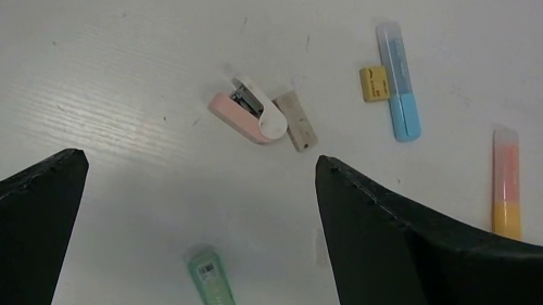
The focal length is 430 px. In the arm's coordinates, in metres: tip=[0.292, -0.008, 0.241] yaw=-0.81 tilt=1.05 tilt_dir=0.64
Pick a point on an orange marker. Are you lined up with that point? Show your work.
Orange marker: at (505, 138)
Going straight down, the gripper lands at: (154, 173)
Error right in the image ≈ 0.353 m
Error up in the image ≈ 0.038 m
Image right, in the arm's axes = (cos(yaw), sin(yaw)) = (cos(-0.81), sin(-0.81)) = (0.689, -0.724)
Image up, in the arm's axes = (-sin(yaw), cos(yaw)) = (0.724, 0.689)
Move = error right · image right + error up · image up = 0.353 · (0.689, -0.724) + 0.038 · (0.724, 0.689) = (0.271, -0.229) m
Goal = tip + move = (0.292, -0.008) + (0.271, -0.229) = (0.563, -0.237) m
Distance to move = √(0.271² + (-0.229)²) = 0.355 m
Lined up (within 0.02 m)? 0.355 ≥ 0.02, so no
